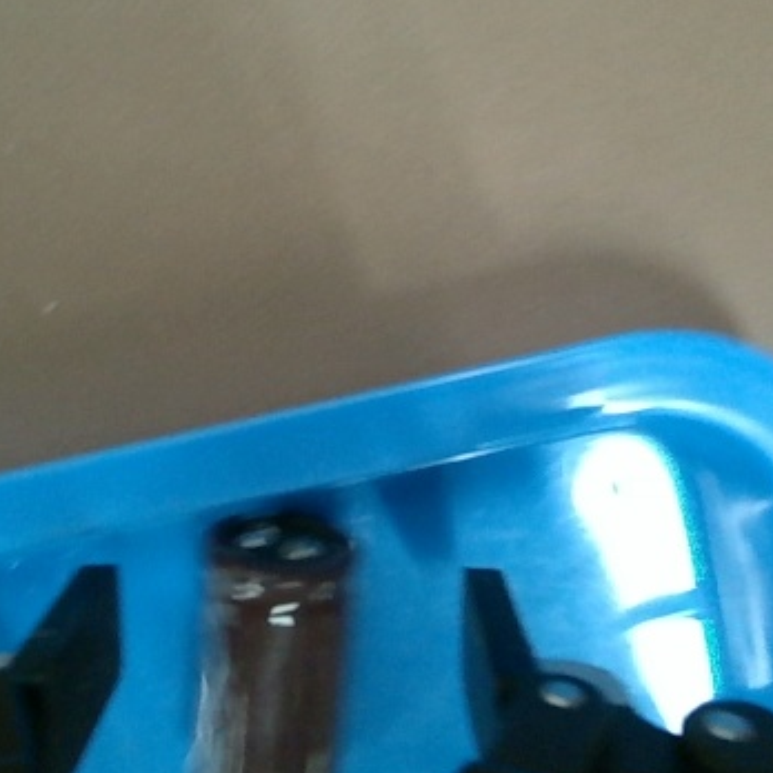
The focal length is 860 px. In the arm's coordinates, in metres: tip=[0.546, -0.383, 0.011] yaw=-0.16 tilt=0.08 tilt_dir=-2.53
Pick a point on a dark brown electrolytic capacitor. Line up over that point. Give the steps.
Dark brown electrolytic capacitor: at (274, 680)
Spot straight below the gripper: (288, 637)
Gap right in the image: about -0.001 m
Gap up in the image: about -0.003 m
Image right, in the arm's axes = (cos(yaw), sin(yaw)) = (cos(-0.16), sin(-0.16)) = (0.987, -0.159)
Image up, in the arm's axes = (-sin(yaw), cos(yaw)) = (0.159, 0.987)
Move = gap right * image right + gap up * image up = -0.001 * (0.987, -0.159) + (-0.003) * (0.159, 0.987) = (-0.001, -0.003) m
Goal = tip + move = (0.546, -0.383) + (-0.001, -0.003) = (0.545, -0.386) m
Length of the move = sqrt((-0.001)^2 + (-0.003)^2) = 0.003 m
Lined up before moving (within 0.02 m)? 0.003 < 0.02, so yes
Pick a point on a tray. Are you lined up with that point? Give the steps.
Tray: at (514, 400)
Spot straight below the gripper: (288, 637)
Gap right in the image: about 0.040 m
Gap up in the image: about 0.050 m
Image right, in the arm's axes = (cos(yaw), sin(yaw)) = (cos(-0.16), sin(-0.16)) = (0.987, -0.159)
Image up, in the arm's axes = (-sin(yaw), cos(yaw)) = (0.159, 0.987)
Move = gap right * image right + gap up * image up = 0.040 * (0.987, -0.159) + 0.050 * (0.159, 0.987) = (0.047, 0.043) m
Goal = tip + move = (0.546, -0.383) + (0.047, 0.043) = (0.593, -0.340) m
Length of the move = sqrt(0.047^2 + 0.043^2) = 0.064 m
Lined up (within 0.02 m)? 0.064 >= 0.02, so no
